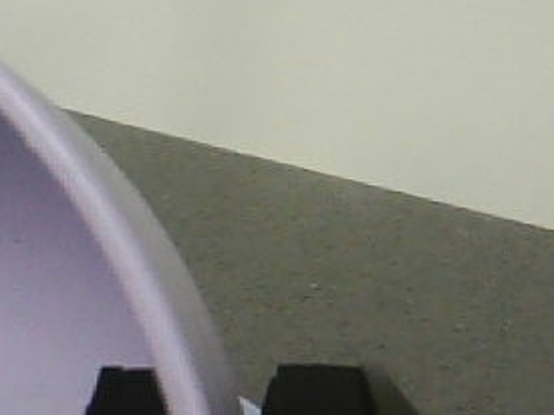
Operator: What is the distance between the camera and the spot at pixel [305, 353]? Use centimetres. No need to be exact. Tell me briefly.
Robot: The estimated depth of the spot at pixel [305, 353] from the camera is 56 cm.
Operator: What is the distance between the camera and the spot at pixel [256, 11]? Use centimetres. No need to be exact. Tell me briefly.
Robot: The estimated depth of the spot at pixel [256, 11] from the camera is 70 cm.
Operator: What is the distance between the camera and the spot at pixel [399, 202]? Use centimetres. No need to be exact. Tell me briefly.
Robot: The estimated depth of the spot at pixel [399, 202] from the camera is 72 cm.
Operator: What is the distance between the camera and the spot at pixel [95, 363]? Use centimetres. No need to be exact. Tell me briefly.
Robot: The estimated depth of the spot at pixel [95, 363] from the camera is 14 cm.
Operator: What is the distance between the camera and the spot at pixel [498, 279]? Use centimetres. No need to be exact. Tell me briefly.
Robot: The estimated depth of the spot at pixel [498, 279] from the camera is 65 cm.
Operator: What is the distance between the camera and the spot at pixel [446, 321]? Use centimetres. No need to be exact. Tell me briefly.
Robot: The estimated depth of the spot at pixel [446, 321] from the camera is 60 cm.
